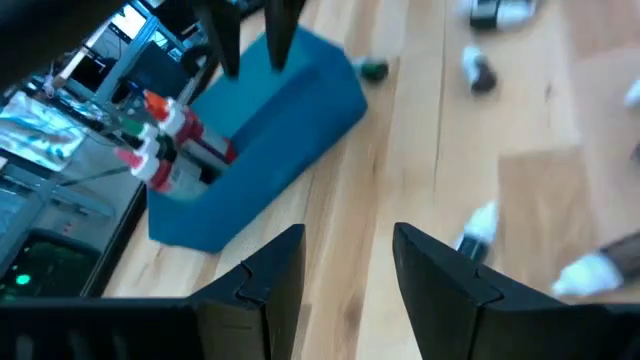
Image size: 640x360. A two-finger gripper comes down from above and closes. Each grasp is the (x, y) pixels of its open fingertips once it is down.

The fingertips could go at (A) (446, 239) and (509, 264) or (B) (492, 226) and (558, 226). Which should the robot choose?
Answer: A

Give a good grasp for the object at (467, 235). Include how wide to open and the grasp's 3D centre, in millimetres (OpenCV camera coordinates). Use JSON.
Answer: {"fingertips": [[454, 223], [517, 241]], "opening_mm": 38, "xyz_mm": [101, 31, 201]}

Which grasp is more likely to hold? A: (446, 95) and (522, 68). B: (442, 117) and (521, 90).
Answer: A

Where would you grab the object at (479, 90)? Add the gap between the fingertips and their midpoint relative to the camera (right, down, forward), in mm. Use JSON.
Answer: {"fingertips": [[454, 85], [503, 63]], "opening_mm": 38, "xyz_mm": [128, -89, 264]}

